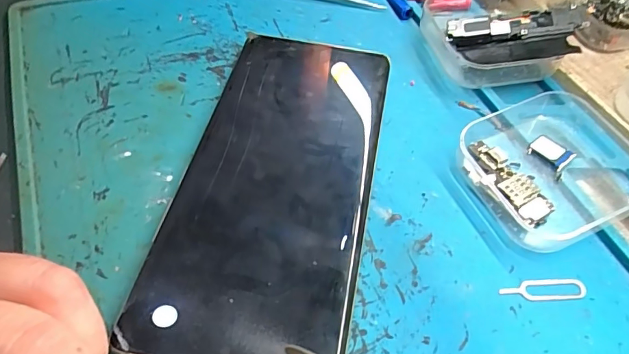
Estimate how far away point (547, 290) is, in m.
0.16
